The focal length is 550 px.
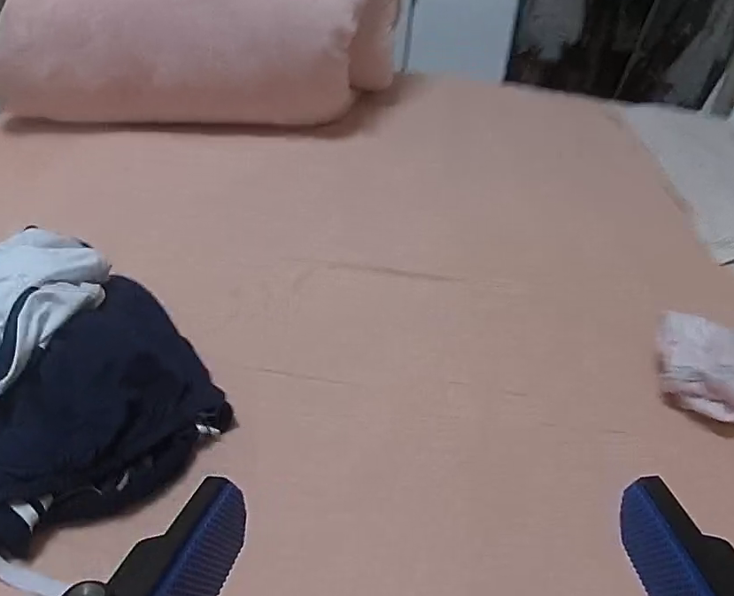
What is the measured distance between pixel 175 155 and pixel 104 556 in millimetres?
664

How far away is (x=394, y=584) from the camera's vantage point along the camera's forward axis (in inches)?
13.29

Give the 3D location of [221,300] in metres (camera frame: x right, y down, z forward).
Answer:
(-0.153, 0.001, 0.562)

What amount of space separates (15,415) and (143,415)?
0.106 m

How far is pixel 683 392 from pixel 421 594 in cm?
33.6

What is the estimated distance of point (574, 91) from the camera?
80.77 inches

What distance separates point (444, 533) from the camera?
370mm

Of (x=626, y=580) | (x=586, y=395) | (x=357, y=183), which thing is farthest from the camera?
(x=357, y=183)

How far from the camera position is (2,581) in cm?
30.1

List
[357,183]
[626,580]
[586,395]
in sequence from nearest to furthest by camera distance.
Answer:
1. [626,580]
2. [586,395]
3. [357,183]

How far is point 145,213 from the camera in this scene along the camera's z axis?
2.276ft

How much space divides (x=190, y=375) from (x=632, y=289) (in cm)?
51.8

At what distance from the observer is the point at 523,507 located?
38.9cm

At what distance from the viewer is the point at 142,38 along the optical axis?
815 mm

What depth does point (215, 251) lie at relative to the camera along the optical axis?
0.629 meters

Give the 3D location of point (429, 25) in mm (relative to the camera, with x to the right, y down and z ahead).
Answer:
(214, -1048, 1906)

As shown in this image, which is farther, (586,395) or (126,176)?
(126,176)

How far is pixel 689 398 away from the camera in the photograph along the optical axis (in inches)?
18.67

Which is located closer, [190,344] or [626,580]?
[626,580]

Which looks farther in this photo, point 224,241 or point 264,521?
point 224,241

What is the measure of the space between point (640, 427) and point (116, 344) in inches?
18.17

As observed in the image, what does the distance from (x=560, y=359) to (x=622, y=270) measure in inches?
8.49

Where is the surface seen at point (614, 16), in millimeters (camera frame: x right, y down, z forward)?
(954, -1158, 1831)
